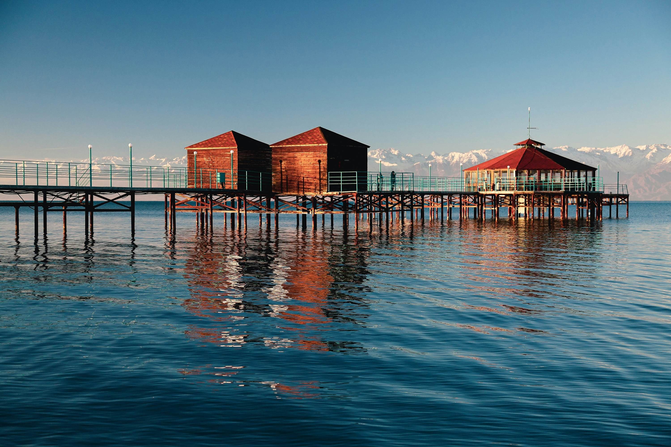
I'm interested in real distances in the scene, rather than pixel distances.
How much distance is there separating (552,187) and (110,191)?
4186 centimetres

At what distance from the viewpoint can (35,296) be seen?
17.0 metres

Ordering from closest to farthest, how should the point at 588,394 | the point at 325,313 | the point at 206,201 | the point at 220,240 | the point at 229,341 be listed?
the point at 588,394 < the point at 229,341 < the point at 325,313 < the point at 220,240 < the point at 206,201

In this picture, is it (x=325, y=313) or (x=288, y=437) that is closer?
(x=288, y=437)

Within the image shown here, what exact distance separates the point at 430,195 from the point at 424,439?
56.0 metres

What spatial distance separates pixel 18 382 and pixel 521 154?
62.6 meters

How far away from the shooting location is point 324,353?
11078mm

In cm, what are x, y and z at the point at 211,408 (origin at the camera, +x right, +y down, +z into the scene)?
(-167, 251, 834)

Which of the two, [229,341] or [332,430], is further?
[229,341]

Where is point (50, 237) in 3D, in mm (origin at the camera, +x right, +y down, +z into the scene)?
(-19509, 987, 42250)

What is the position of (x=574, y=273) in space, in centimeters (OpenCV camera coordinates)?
(856, 179, 2216)

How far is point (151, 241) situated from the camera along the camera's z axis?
39.4 meters

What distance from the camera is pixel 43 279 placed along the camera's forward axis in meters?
20.3

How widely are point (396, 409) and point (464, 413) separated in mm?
890

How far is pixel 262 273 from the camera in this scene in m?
22.3

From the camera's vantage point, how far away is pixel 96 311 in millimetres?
14789

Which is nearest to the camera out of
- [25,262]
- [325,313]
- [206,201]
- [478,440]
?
[478,440]

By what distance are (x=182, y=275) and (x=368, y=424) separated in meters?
14.9

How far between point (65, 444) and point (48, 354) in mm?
4022

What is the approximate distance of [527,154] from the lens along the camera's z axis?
65375mm

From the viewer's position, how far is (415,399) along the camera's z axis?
870 cm

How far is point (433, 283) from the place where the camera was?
19.6 meters

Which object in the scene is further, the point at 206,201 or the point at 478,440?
the point at 206,201
